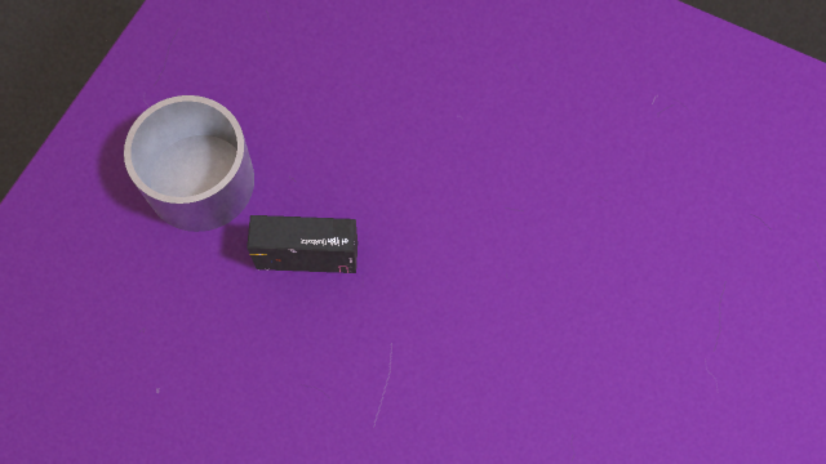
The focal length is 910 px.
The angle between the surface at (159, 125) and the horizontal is 90°.
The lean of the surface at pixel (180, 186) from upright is 90°.
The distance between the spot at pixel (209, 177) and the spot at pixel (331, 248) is 4 in.
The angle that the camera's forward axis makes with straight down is 20°.
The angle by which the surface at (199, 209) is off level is 90°.
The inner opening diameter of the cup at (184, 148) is 2 in.
